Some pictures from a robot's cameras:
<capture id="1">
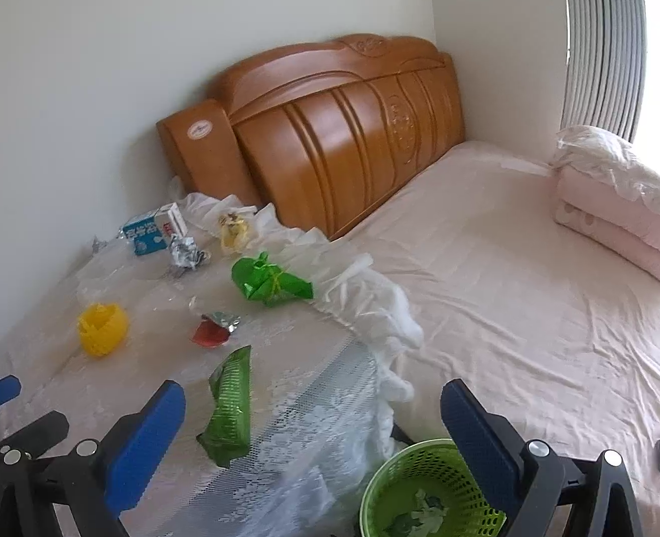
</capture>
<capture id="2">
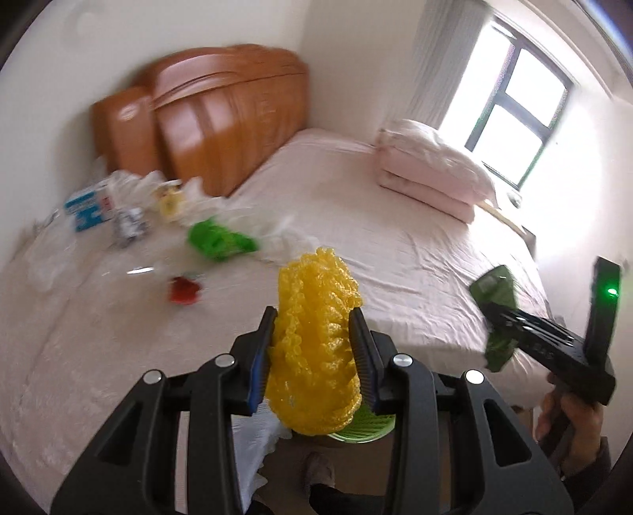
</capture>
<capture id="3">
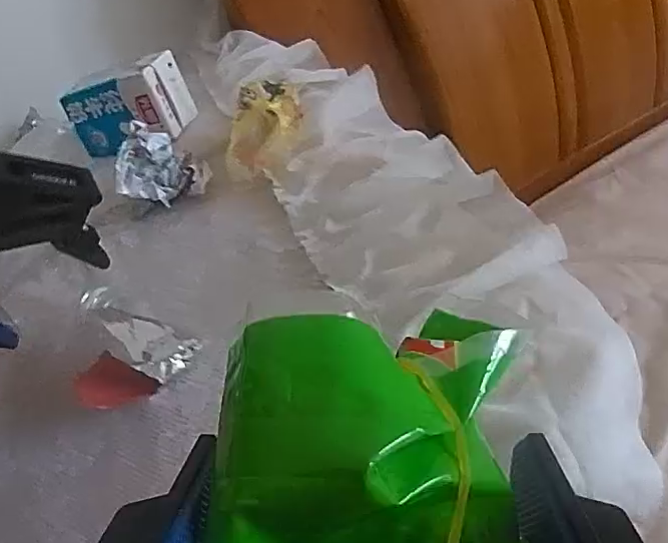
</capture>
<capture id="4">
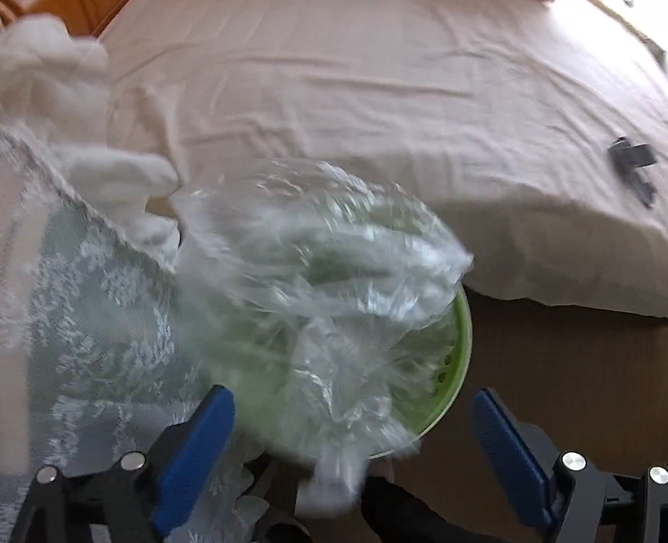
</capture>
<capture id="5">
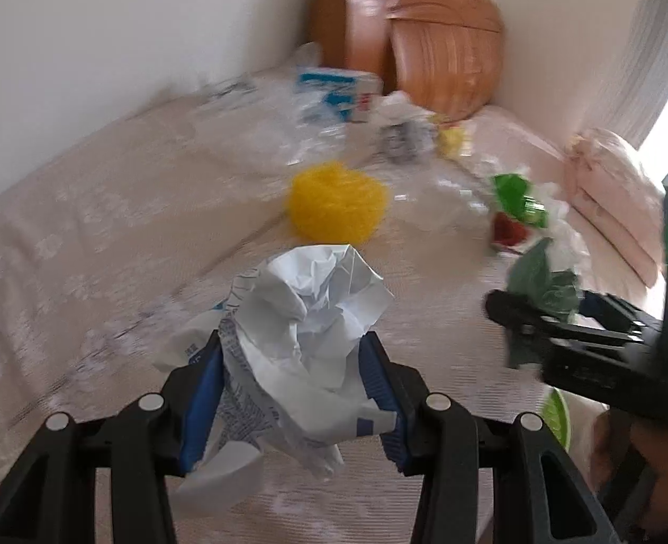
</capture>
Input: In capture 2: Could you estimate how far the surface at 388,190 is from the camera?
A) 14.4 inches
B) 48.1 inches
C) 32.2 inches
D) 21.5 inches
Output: B
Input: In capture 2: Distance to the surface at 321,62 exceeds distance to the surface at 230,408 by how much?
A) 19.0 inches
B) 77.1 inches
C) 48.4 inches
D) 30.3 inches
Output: C
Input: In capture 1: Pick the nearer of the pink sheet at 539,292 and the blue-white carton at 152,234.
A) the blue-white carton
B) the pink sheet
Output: A
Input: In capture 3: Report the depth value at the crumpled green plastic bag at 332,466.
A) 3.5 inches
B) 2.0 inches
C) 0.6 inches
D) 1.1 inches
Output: A
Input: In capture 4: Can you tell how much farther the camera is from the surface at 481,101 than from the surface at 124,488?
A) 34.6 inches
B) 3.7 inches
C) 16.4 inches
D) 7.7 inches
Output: C
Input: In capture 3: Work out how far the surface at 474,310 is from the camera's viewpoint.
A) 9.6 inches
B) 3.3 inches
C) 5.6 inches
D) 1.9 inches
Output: A
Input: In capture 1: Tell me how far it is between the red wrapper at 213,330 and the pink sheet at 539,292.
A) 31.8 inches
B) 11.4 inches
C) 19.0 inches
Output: A
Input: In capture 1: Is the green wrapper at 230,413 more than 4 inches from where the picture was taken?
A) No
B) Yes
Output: B
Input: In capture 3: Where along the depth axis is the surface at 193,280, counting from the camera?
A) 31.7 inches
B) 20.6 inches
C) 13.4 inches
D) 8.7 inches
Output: C
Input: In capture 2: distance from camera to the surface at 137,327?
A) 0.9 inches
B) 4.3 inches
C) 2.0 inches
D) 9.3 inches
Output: D
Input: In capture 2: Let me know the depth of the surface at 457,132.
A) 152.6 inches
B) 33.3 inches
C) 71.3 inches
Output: C
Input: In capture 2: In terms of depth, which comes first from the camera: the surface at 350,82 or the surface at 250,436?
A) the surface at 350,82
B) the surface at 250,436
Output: B
